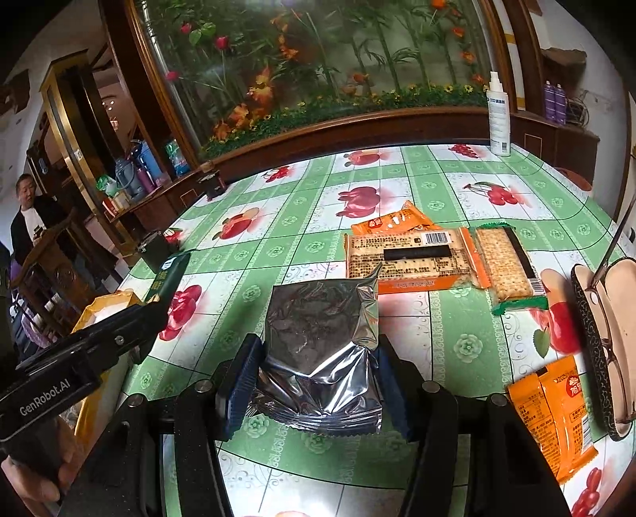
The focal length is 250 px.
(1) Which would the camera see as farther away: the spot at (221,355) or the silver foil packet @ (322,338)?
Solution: The spot at (221,355) is more distant.
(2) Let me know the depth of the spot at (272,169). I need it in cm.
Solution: Roughly 55 centimeters.
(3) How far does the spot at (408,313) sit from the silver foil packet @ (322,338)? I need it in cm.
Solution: Around 10 centimeters, point to point.
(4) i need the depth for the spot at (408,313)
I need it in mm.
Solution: It's 181 millimeters away.
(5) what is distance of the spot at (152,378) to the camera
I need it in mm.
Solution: Looks like 204 millimeters.
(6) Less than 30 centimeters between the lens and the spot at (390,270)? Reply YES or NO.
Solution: YES
